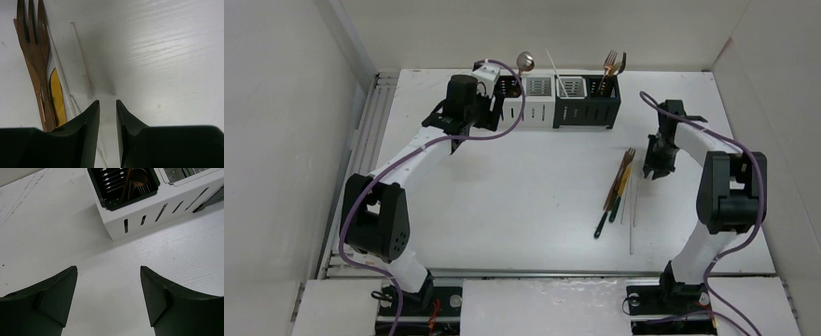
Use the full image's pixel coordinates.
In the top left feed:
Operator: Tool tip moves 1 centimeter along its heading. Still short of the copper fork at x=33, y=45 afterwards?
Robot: yes
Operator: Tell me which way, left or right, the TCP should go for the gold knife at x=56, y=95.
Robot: left
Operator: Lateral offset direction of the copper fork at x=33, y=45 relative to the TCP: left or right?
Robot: left
